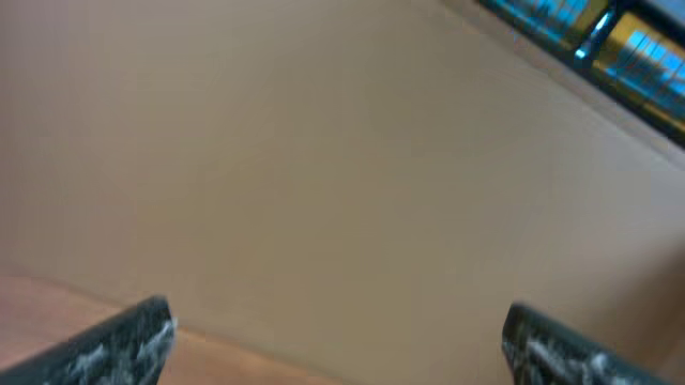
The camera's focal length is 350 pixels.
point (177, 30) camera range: 0.54 metres
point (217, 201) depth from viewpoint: 0.62 metres
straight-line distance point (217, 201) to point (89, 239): 0.23 metres
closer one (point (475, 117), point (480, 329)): Point (475, 117)
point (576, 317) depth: 0.79 metres
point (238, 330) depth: 0.68 metres
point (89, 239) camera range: 0.60 metres
